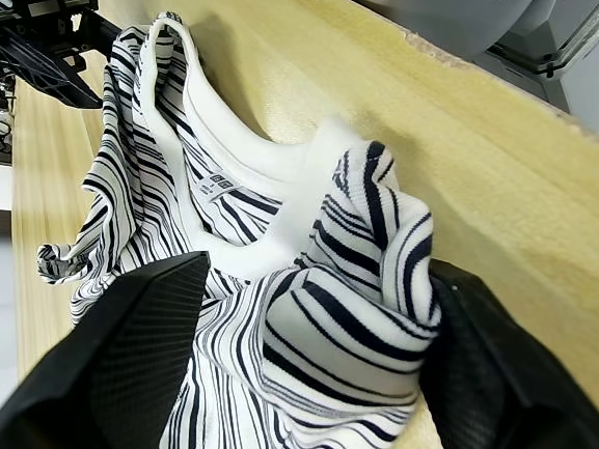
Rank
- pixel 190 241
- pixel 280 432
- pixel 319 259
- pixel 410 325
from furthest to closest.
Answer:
pixel 190 241
pixel 280 432
pixel 319 259
pixel 410 325

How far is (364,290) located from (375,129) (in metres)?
0.059

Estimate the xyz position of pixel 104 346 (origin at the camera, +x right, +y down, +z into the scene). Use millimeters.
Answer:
(-33, 21, 54)

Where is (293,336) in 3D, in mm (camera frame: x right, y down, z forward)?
(-1, 26, 72)

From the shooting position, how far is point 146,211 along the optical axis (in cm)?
21.3

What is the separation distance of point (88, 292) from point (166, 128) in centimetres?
14.3

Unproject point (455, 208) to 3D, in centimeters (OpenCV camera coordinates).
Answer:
(4.0, -0.4, 8.0)

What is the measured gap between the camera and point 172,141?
0.614ft

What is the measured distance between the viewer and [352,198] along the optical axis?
7.9 cm

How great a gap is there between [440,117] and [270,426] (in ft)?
0.400

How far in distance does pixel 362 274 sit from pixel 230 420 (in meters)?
0.106

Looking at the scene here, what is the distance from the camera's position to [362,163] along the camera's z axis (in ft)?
0.273

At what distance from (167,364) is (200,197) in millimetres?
113

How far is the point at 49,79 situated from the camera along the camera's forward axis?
0.225 m

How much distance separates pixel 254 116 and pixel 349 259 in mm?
105

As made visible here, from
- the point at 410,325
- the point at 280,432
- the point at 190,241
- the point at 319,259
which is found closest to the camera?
the point at 410,325

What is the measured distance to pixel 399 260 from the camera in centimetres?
6.8

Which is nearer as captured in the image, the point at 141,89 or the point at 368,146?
the point at 368,146

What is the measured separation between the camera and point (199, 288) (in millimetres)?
88

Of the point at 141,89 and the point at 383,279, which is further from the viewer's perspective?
the point at 141,89

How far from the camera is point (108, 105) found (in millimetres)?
205

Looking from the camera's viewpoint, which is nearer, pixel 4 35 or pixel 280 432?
pixel 280 432

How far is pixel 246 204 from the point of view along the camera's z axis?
14.6 cm
